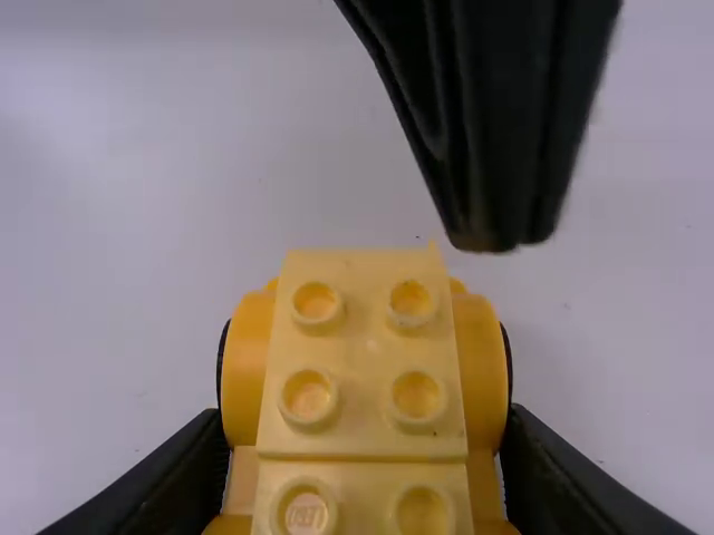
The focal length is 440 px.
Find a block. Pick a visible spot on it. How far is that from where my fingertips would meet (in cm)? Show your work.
Where the fingertips would meet: at (361, 433), depth: about 9.5 cm
Block: at (363, 385), depth: about 6.9 cm
Forward = object depth - fingertip depth = 6.9 - 9.5 = -2.6 cm
Right of the fingertips: about 0.0 cm
Down from the fingertips: about -1.7 cm
Total distance = sqrt(forward^2 + right^2 + down^2) = sqrt((-2.6)^2 + 0.0^2 + (-1.7)^2) = 3.1 cm
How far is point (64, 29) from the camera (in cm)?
21.9
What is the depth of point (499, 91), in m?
0.044
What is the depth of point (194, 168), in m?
0.159
